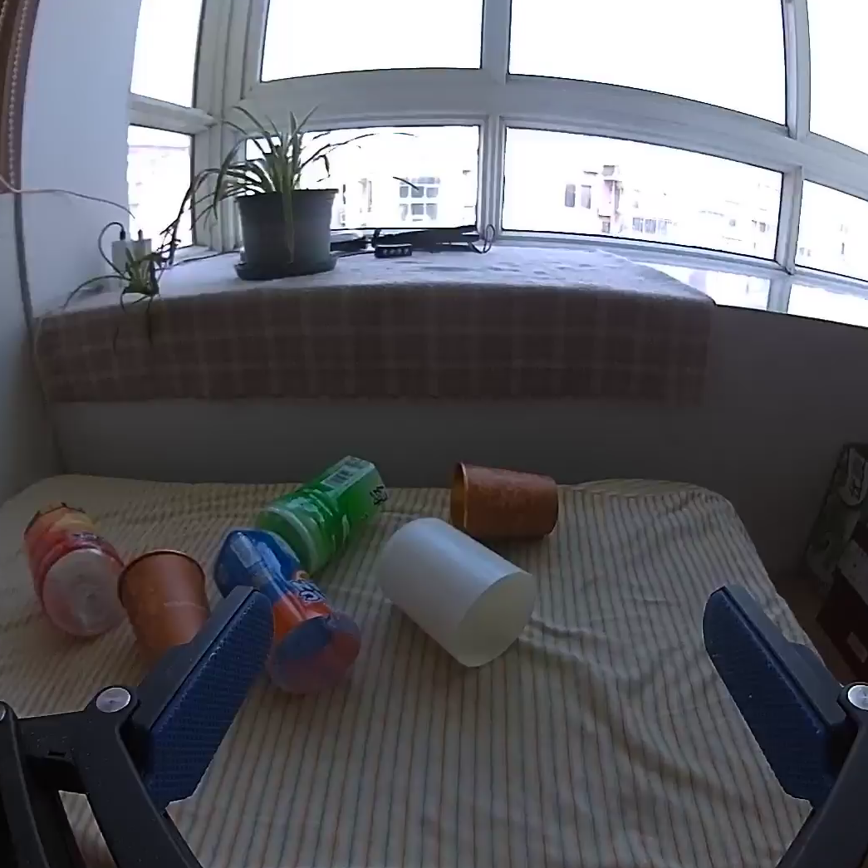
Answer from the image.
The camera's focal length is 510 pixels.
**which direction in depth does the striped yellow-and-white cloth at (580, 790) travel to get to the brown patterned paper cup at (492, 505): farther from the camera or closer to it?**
farther

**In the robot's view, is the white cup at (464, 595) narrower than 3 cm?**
No

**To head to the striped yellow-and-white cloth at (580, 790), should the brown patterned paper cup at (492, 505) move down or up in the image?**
down

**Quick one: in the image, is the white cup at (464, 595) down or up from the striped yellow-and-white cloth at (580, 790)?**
up

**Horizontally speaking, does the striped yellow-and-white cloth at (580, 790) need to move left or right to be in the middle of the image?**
left

